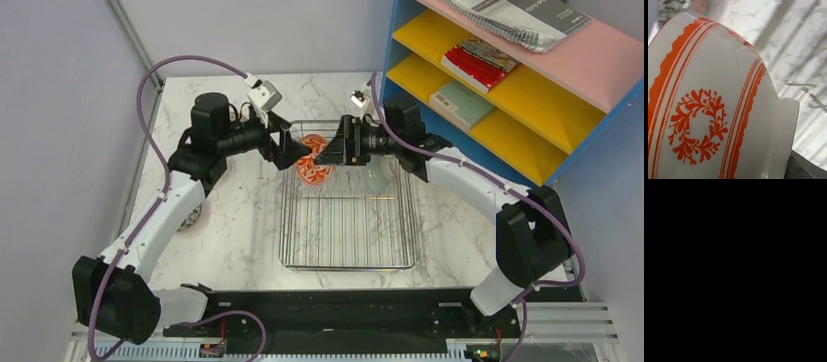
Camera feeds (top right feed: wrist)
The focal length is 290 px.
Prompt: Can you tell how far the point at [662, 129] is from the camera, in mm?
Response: 98 millimeters

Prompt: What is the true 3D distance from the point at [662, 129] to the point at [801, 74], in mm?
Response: 278 millimeters

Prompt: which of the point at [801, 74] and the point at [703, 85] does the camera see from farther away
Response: the point at [801, 74]

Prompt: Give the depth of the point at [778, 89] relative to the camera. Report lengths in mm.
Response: 377 millimeters

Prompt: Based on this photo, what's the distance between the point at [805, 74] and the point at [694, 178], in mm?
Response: 271 millimeters

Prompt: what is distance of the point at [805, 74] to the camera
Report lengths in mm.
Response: 351 millimeters

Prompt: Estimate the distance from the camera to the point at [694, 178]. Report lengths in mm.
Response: 102 millimeters

